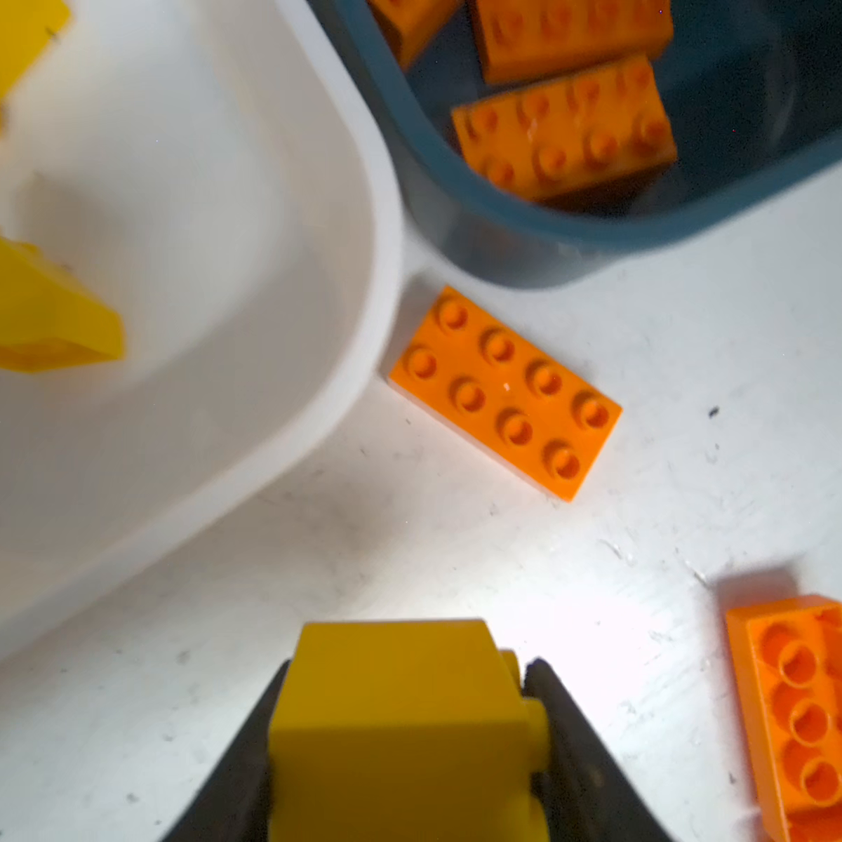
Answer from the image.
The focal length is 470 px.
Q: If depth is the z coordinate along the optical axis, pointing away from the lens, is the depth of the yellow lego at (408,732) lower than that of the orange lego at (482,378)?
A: yes
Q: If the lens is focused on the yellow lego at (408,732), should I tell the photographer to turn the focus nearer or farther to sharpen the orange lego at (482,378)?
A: farther
